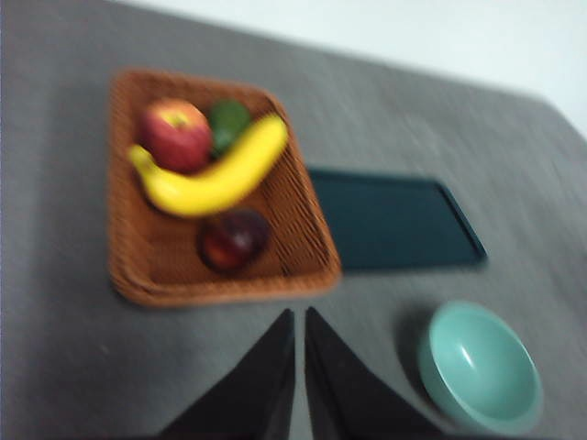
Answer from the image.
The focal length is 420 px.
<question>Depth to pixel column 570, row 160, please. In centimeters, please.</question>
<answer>About 90 centimeters</answer>
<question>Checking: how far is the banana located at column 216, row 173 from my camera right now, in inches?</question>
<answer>About 16 inches</answer>
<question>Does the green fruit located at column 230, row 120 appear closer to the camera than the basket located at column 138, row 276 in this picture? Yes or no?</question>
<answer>No</answer>
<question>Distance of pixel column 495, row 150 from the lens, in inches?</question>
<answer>About 32 inches</answer>
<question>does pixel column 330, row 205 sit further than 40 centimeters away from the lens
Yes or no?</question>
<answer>Yes</answer>
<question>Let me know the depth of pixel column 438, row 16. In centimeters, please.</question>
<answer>About 82 centimeters</answer>
